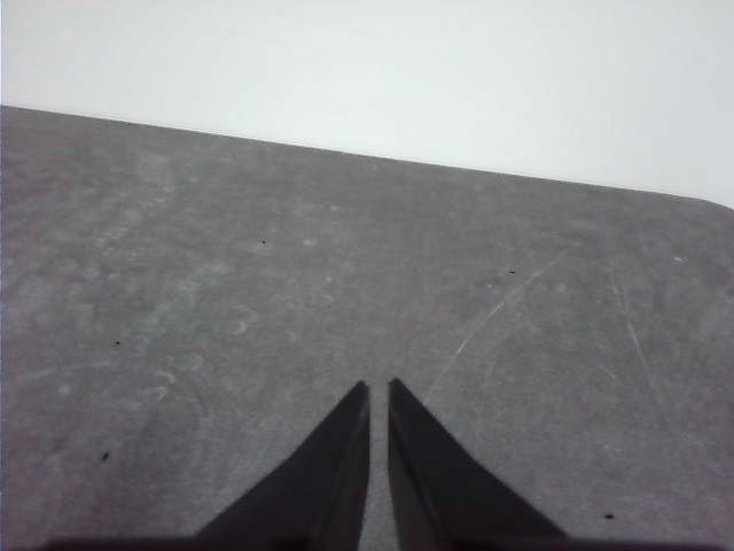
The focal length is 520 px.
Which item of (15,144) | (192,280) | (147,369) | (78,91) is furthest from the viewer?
(78,91)

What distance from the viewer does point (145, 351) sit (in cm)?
31.6

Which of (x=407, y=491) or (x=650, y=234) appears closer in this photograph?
(x=407, y=491)

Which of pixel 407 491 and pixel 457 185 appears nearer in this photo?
pixel 407 491

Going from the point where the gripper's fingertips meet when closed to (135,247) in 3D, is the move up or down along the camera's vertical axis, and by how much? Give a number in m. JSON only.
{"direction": "up", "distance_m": 0.051}

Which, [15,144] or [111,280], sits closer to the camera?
[111,280]

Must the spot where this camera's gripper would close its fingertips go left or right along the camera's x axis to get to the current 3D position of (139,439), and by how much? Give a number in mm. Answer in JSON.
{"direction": "left", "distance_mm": 120}

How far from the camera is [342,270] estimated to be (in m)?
0.434

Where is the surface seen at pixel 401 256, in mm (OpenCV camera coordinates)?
(23, -16, 469)

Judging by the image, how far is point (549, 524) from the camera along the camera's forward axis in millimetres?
70

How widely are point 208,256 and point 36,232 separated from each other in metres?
0.137

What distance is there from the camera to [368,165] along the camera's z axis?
2.220 ft

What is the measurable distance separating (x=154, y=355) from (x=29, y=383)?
6.4 centimetres

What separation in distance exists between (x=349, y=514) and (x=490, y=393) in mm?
251

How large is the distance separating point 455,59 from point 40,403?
0.542m

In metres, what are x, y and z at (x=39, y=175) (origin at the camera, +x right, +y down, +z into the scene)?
(-0.331, -0.097, 0.510)

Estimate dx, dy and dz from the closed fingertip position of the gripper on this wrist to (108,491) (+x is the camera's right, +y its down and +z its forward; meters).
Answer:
(-0.122, 0.069, 0.111)

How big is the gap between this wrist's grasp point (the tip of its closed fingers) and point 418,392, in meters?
0.203

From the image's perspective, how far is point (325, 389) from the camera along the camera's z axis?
31.1cm

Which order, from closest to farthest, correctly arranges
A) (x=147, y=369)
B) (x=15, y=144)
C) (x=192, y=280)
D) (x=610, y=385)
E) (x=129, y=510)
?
(x=129, y=510) < (x=147, y=369) < (x=610, y=385) < (x=192, y=280) < (x=15, y=144)

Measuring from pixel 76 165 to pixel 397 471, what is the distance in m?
0.562

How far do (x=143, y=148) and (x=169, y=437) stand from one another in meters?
0.454

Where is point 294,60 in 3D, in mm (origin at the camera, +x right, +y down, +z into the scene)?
(-98, -255, 620)

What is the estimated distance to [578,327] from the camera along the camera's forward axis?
0.407 m

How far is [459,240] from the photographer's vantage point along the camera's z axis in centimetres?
51.8

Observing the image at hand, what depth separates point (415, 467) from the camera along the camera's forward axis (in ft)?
0.273

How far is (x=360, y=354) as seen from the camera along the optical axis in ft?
1.125
